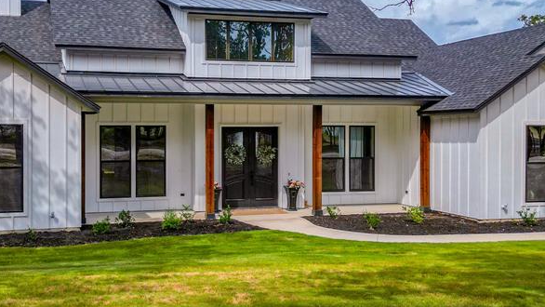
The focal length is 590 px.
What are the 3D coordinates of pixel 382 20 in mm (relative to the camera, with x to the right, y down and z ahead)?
(3793, -4612, 20931)

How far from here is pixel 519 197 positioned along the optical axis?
15.5 m

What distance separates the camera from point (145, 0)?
18.1 meters

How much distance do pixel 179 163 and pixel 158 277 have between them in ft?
25.2

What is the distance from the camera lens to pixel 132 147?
1535cm

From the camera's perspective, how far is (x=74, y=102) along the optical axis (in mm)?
12706

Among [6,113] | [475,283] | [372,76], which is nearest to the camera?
[475,283]

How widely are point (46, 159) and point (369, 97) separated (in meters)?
8.41

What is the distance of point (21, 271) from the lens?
8965 millimetres

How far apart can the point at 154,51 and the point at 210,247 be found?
648 centimetres

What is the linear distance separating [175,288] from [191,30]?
31.9ft

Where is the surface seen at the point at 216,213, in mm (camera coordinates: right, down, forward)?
(-1481, 1563, 15369)

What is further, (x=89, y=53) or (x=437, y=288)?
(x=89, y=53)

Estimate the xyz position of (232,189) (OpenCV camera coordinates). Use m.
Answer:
(-1.13, 1.01, 16.67)

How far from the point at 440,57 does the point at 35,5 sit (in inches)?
534

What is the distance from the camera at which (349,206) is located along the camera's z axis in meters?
17.6

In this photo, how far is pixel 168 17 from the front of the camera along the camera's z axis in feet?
57.1

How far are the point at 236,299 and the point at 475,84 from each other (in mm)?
11457

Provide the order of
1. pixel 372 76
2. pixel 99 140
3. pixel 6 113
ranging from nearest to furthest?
pixel 6 113
pixel 99 140
pixel 372 76

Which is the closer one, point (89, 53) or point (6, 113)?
point (6, 113)

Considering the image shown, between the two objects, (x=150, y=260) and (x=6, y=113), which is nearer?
(x=150, y=260)

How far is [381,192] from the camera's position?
18.2m

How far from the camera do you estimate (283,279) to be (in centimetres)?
844
